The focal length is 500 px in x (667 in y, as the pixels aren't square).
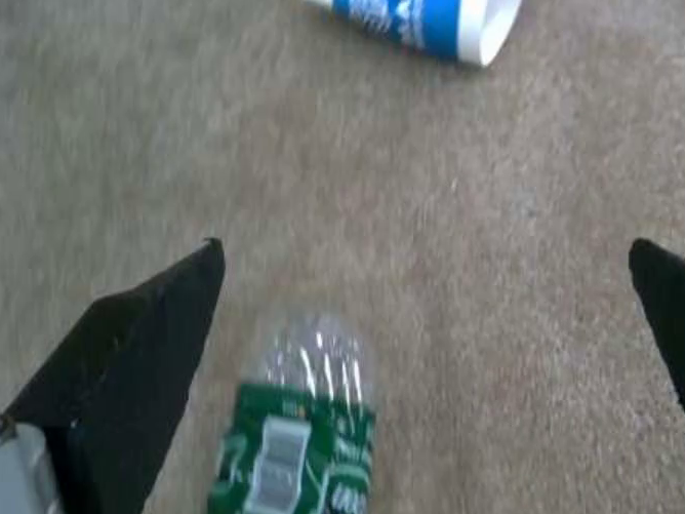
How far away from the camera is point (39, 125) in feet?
1.266

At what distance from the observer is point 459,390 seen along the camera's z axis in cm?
29.0

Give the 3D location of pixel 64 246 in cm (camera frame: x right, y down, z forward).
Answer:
(-18.4, -0.5, 35.0)

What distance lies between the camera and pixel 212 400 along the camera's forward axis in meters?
0.304

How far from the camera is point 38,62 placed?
404 millimetres

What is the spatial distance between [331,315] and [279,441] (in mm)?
71

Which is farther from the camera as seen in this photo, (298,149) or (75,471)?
(298,149)

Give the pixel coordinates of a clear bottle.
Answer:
[297, 446]

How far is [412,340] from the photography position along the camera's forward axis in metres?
0.303

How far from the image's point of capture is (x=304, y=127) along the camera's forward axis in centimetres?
36.2

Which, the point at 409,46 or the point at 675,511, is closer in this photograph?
the point at 675,511

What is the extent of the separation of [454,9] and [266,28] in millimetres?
150

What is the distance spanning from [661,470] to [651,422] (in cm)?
2.0

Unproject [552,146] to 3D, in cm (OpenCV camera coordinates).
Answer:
(14.7, -5.8, 33.6)

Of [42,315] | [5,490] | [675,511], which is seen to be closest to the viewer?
[5,490]

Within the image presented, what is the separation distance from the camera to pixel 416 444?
28.3cm

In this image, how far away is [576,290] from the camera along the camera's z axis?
301mm

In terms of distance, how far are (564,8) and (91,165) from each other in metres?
0.362
